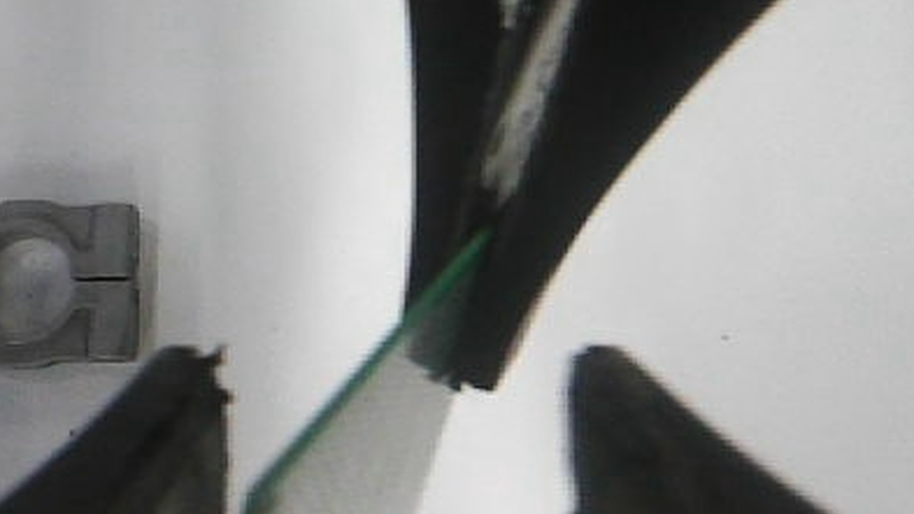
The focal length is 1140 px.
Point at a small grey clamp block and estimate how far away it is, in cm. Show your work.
Position in the image: (26, 284)
Opposite edges: (23, 201), (23, 366)
Size in pixels = 366 - 201 = 165 px
Real size ~ 4.0 cm
Distance = focal length * real size / size in pixels = 1140 * 4.0 / 165 = 27.6 cm
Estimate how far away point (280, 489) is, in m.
0.097
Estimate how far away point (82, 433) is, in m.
0.101
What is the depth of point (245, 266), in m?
0.290
